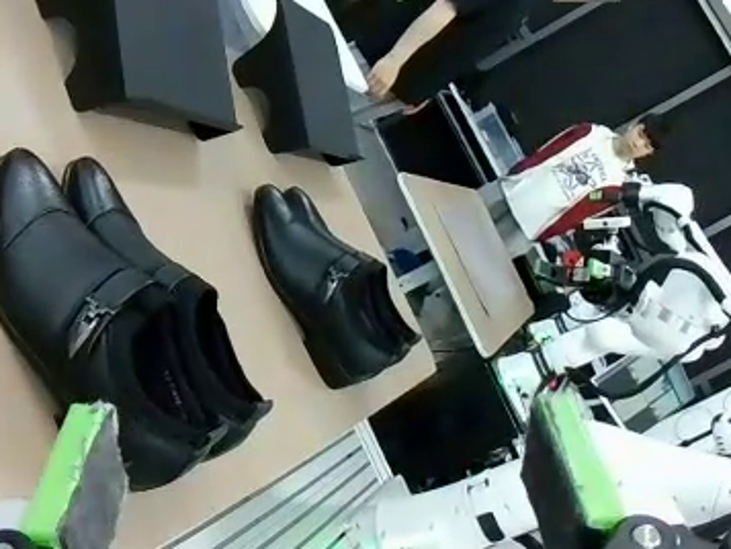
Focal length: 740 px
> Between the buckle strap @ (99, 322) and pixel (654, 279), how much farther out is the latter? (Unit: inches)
27.6 in
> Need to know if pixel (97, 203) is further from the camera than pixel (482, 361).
no
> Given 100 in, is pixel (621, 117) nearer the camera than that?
no
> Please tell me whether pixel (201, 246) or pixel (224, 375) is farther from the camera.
pixel (201, 246)
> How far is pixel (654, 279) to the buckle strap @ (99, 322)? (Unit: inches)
37.6 in
